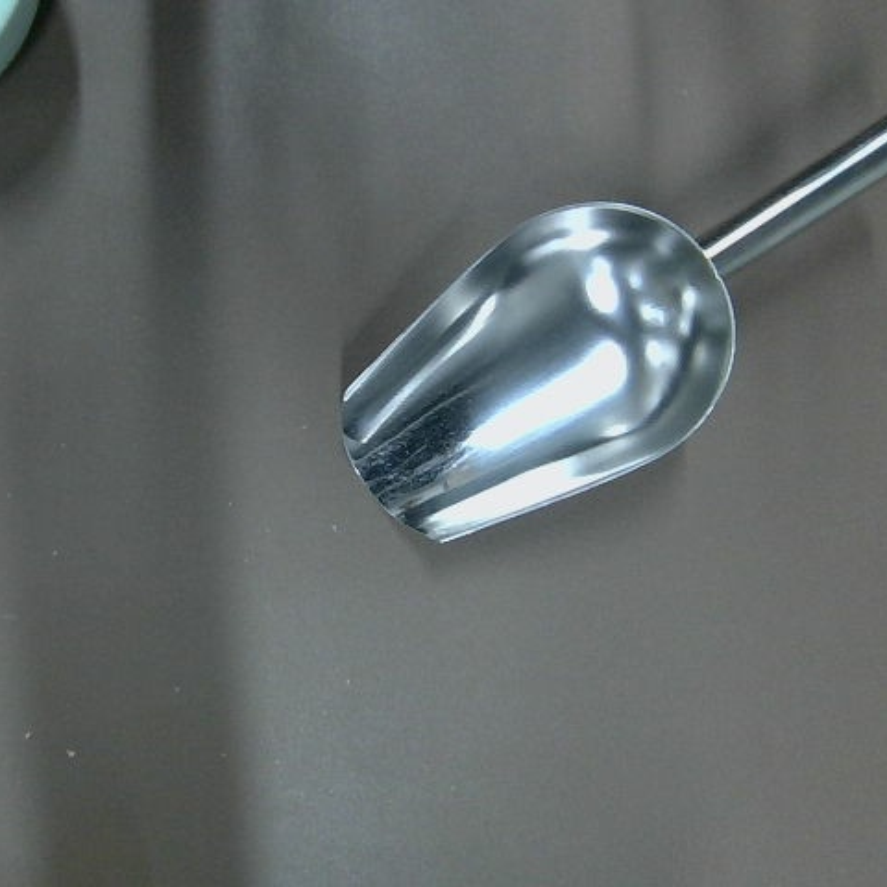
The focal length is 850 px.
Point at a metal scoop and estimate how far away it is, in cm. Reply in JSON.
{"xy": [573, 355], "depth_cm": 32.1}
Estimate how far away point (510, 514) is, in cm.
32.8
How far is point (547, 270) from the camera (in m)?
0.318
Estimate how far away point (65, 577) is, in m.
0.351
